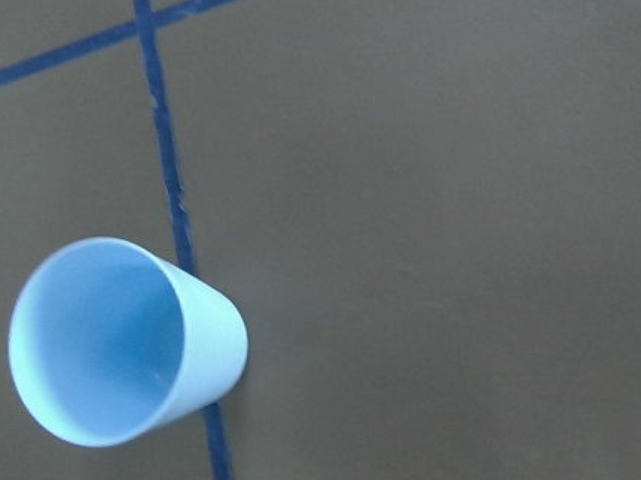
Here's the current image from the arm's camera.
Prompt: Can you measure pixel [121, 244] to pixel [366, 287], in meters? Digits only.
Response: 0.114

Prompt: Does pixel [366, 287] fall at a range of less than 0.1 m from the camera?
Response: No

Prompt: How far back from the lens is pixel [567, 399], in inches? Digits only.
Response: 11.3

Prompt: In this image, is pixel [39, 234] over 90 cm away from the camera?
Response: No

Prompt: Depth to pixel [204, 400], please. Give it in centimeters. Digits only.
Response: 29.3

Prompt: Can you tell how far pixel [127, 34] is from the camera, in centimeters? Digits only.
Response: 38.2

